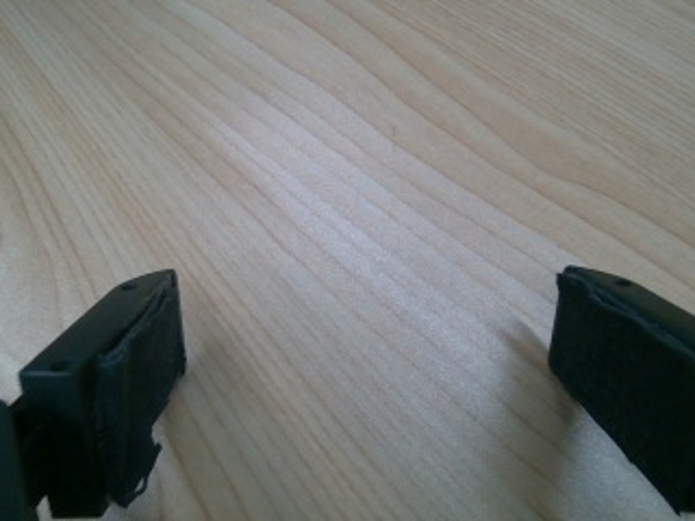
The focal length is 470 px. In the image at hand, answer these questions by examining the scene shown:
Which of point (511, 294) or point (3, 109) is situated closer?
point (511, 294)

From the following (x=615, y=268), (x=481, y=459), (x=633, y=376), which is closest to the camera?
(x=633, y=376)

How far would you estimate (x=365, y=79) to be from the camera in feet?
0.48

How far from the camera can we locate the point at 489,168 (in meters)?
0.13

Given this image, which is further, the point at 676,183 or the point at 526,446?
the point at 676,183

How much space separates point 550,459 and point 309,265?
0.07m

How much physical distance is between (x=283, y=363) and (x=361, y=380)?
17mm

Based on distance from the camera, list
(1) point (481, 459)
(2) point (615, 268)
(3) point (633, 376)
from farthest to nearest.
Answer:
(2) point (615, 268) → (1) point (481, 459) → (3) point (633, 376)

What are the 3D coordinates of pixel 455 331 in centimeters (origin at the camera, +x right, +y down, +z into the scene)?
(2.4, 1.6, 10.7)

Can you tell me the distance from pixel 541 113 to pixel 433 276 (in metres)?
0.07

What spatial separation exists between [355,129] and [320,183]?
0.072 feet

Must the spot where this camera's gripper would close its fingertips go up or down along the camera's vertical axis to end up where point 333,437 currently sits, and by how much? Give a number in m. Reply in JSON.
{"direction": "down", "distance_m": 0.029}

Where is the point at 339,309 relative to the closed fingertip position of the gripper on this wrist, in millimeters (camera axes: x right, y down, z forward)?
(-5, 5, -4)

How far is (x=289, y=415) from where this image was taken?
9.6 centimetres

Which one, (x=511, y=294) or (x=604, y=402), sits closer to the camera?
(x=604, y=402)

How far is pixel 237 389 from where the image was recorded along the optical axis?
0.10 m

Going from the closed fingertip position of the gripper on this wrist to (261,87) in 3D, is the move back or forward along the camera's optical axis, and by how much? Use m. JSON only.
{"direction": "forward", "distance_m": 0.030}

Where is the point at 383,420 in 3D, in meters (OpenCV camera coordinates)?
(0.007, 0.033, 0.097)

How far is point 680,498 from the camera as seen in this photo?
64 mm

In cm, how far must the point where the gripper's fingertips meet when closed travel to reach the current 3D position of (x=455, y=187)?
3.8

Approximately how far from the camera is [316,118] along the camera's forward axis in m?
0.14

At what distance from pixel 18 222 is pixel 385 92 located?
107 mm

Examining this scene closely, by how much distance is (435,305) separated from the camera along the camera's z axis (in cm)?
11.0

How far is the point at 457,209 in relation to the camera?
123mm

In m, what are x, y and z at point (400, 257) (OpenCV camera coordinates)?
(0.013, -0.001, 0.116)

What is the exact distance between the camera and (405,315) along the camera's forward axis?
0.11m

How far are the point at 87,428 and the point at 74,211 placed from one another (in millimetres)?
80
